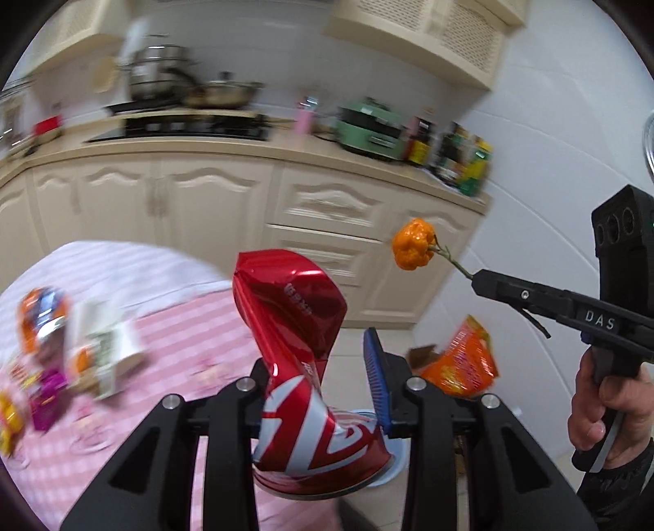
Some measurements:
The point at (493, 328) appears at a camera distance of 80cm.
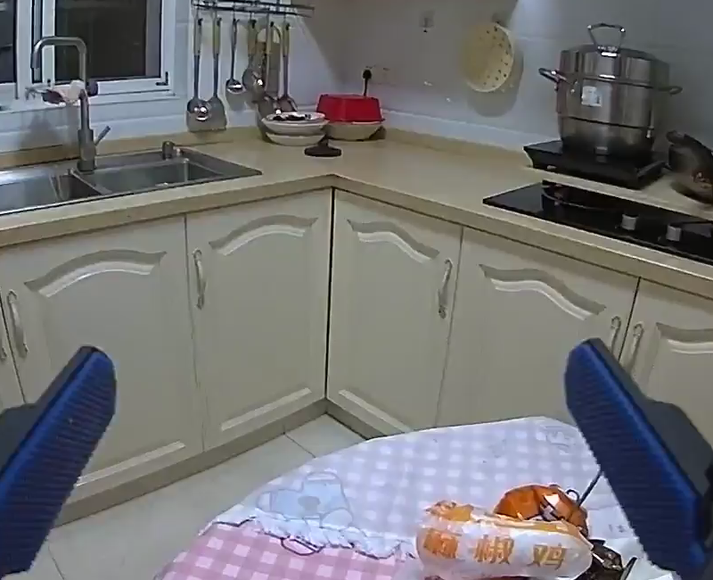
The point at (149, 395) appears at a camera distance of 122cm.
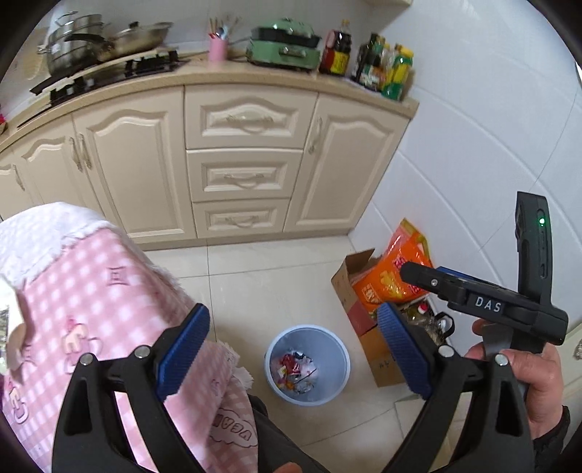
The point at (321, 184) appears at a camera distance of 90cm.
